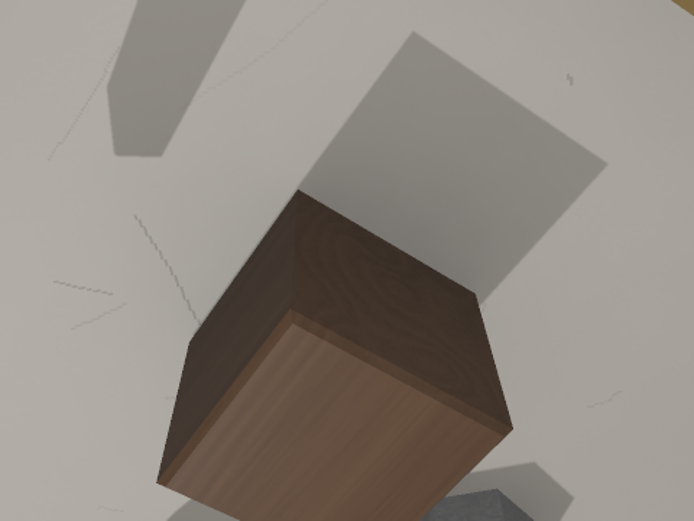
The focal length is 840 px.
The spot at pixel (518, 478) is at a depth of 186 millimetres.
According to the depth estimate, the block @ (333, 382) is 121 millimetres from the camera.
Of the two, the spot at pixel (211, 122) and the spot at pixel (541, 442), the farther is the spot at pixel (541, 442).
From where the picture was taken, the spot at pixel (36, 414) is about 174 millimetres away.
